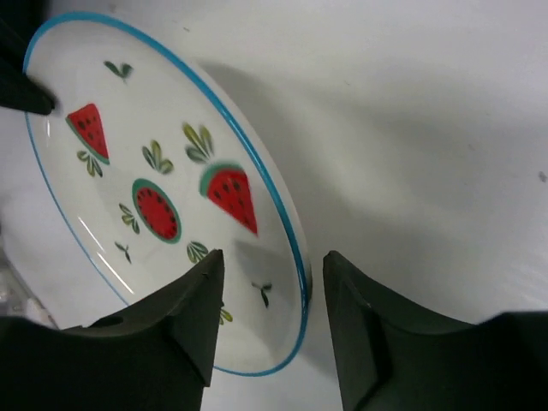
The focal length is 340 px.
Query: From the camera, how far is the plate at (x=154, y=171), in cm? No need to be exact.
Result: 18 cm.
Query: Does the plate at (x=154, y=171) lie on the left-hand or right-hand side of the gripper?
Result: Left.
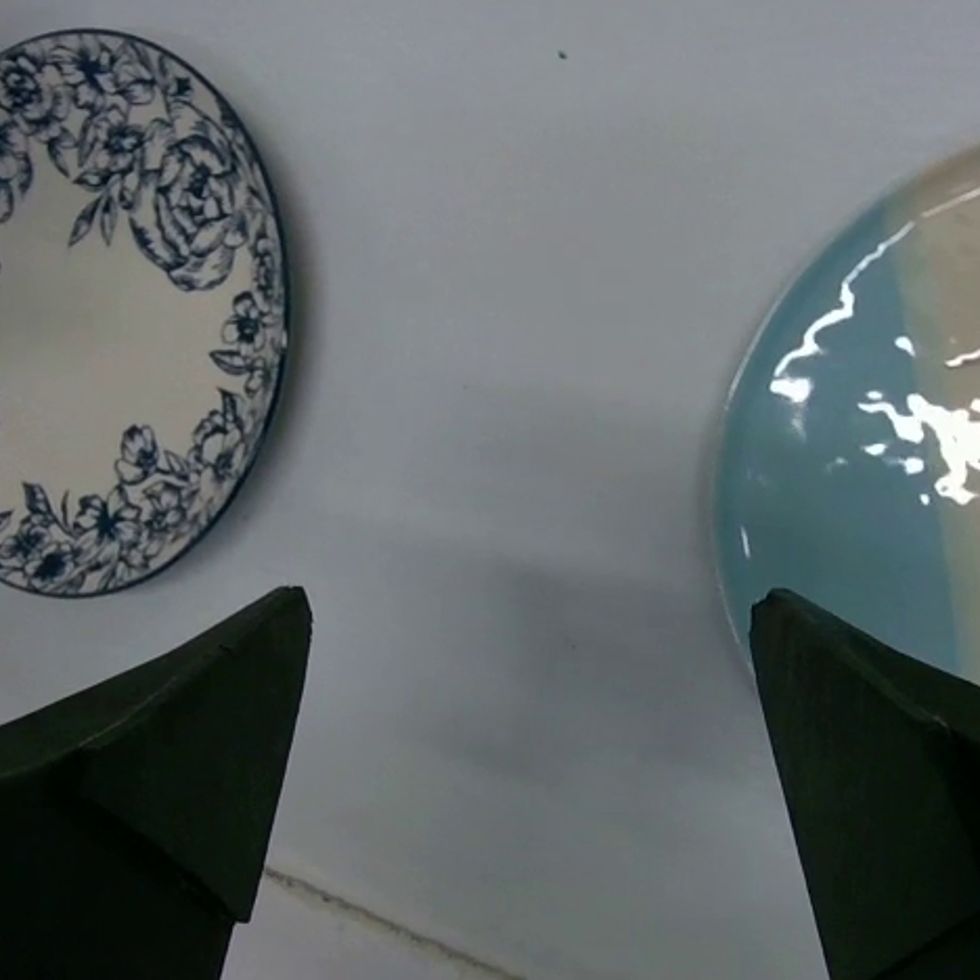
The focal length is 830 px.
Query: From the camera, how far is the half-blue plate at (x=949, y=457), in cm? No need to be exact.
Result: 23 cm.
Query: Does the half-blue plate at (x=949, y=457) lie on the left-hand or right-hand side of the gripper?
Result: Right.
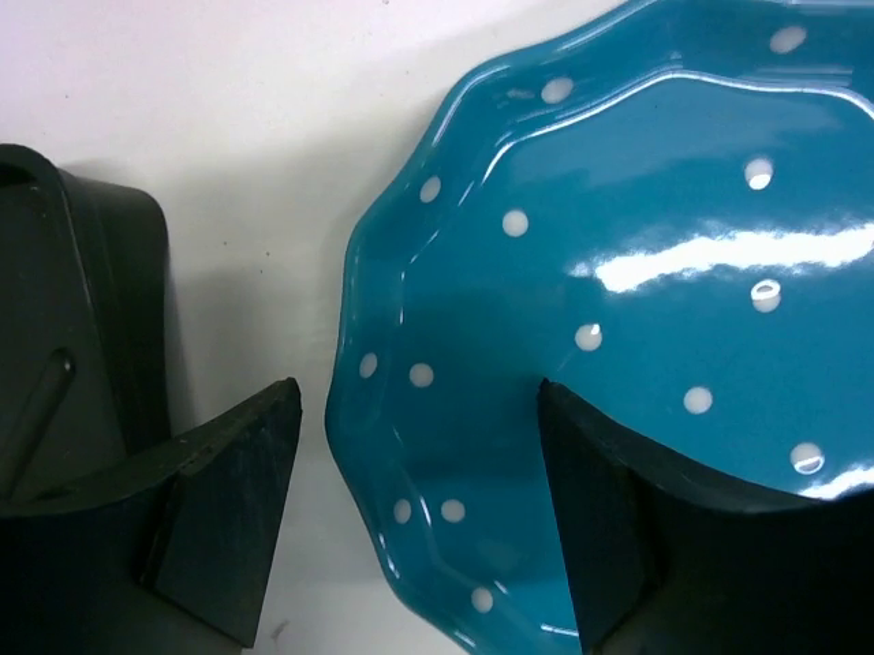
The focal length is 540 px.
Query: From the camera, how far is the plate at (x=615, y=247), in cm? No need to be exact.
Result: 14 cm.
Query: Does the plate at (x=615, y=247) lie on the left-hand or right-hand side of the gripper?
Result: Right.
